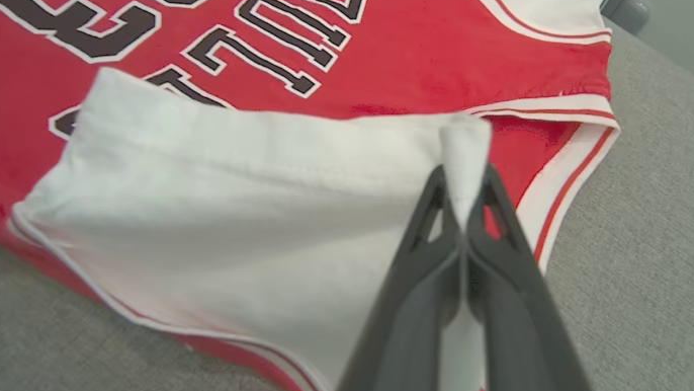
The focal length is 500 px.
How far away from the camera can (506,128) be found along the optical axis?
254 mm

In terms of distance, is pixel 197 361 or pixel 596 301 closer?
pixel 197 361

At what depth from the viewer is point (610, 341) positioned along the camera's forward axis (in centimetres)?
21.8

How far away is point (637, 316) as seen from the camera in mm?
224

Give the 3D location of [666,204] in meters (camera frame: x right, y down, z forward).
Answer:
(0.179, 0.007, 0.257)

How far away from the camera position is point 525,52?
0.281 meters

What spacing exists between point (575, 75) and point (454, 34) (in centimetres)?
7.5

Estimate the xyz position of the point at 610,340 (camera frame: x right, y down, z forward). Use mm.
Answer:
(120, 68, 218)

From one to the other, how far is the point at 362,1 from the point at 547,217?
15.6 cm

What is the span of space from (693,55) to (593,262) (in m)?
0.519

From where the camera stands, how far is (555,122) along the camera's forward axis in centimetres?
26.1

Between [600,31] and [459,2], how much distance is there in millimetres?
91

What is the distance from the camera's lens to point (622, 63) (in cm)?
31.9

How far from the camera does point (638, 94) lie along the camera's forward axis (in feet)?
0.993

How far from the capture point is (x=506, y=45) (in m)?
0.283

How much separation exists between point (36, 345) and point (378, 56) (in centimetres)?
18.7

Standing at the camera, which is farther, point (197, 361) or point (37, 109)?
point (37, 109)

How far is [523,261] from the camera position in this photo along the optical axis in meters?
0.073

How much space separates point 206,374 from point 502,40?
22.7 cm

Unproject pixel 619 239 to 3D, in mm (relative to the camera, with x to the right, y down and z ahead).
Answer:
(140, 24, 242)
